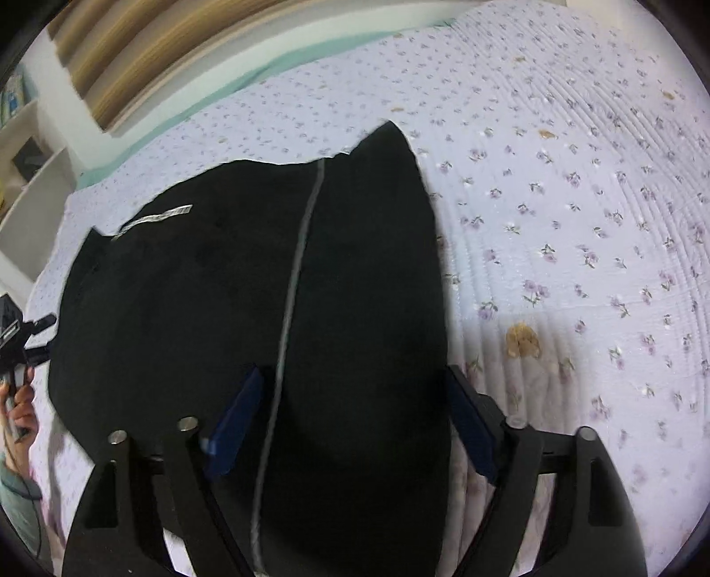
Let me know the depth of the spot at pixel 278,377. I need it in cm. 13.3
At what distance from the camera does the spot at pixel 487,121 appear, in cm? 24.8
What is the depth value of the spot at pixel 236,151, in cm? 41.5
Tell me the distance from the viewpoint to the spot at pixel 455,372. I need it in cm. 11.4
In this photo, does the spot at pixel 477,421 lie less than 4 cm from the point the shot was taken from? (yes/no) No.
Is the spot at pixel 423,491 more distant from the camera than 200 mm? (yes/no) No.
